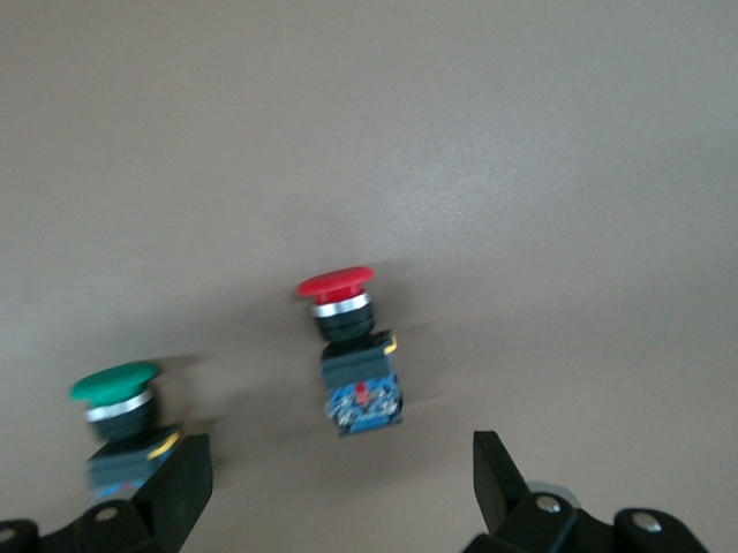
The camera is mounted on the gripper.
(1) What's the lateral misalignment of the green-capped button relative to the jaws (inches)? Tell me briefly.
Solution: Close to 4.6 inches to the left.
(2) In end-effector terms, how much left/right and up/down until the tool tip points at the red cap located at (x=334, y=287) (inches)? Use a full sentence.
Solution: The offset is 0.3 inches to the left and 1.9 inches up.
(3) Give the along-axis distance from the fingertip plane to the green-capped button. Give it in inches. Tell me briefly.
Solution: Something like 2.4 inches.
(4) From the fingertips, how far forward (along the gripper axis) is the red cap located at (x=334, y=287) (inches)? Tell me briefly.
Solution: Roughly 2.4 inches ahead of the tips.
